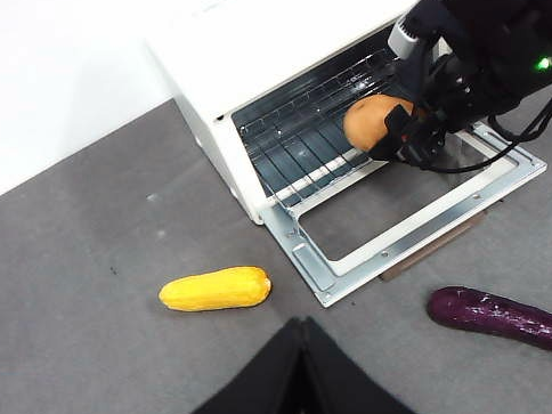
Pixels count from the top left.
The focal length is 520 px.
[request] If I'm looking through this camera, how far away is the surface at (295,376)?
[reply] It's roughly 10.5 centimetres from the lens.
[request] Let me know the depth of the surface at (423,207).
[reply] Depth: 61.2 centimetres.
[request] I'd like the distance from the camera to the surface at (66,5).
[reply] It's roughly 73.0 centimetres from the lens.
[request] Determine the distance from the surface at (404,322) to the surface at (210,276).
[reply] My estimate is 21.9 centimetres.
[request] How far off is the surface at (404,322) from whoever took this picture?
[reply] 53.0 centimetres or so.
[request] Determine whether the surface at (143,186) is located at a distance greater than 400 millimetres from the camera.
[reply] Yes.
